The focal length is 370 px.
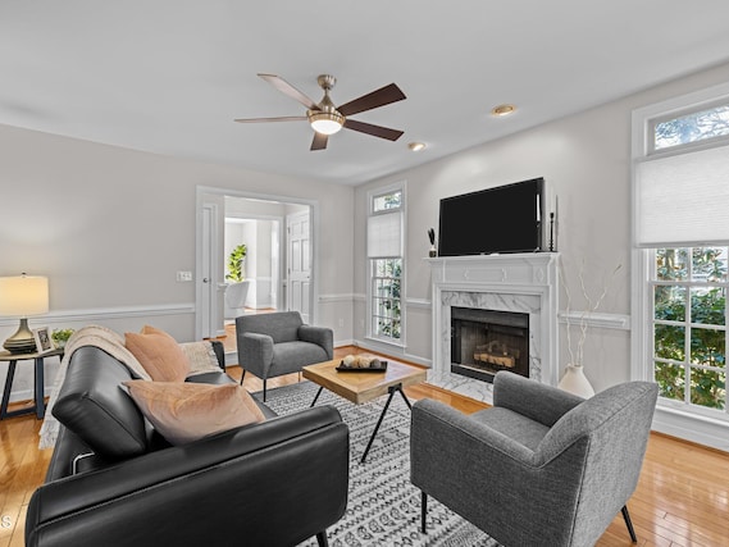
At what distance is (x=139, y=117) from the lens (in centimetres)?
332

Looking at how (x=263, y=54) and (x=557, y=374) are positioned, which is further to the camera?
(x=557, y=374)

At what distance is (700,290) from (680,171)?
34.2 inches

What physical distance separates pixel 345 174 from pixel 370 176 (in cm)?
37

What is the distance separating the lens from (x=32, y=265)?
3.70 m

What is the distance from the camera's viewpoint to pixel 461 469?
1.48 metres

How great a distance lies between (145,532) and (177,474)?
153 millimetres

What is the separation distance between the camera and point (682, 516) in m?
1.82

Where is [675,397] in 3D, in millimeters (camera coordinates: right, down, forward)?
(2352, 937, 2695)

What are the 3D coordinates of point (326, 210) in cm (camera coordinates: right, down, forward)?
(-58, -97, 571)

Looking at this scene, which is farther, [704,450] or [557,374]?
[557,374]

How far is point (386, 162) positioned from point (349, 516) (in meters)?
3.81

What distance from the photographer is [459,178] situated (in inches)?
165

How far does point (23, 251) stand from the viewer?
144 inches

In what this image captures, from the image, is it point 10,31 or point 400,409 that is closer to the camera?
point 10,31

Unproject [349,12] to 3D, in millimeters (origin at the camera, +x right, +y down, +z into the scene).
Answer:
(-77, -1380, 1957)

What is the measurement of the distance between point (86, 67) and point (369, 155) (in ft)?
8.66

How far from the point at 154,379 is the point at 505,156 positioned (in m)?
3.56

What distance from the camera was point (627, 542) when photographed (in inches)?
65.8

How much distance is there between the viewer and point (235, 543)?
1.24 metres

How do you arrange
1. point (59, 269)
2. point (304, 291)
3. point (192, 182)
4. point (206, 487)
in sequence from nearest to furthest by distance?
point (206, 487) → point (59, 269) → point (192, 182) → point (304, 291)

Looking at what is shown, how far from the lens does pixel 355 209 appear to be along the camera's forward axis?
19.6ft

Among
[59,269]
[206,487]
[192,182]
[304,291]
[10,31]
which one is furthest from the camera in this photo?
[304,291]
